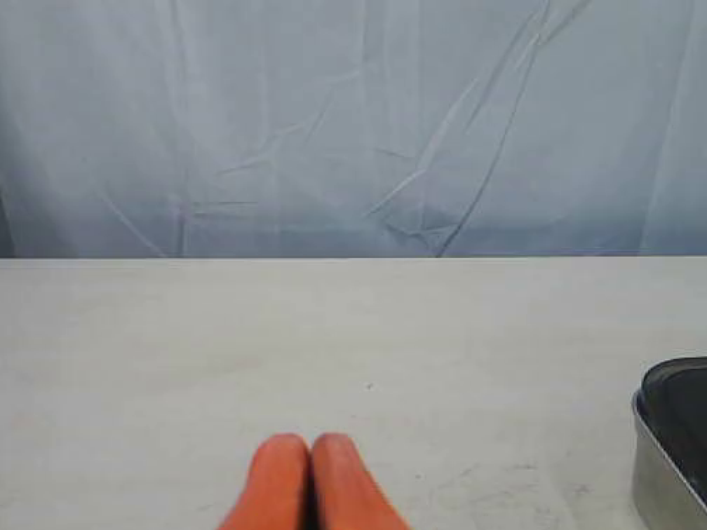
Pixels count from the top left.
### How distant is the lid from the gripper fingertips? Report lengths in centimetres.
Roughly 30.5 centimeters.

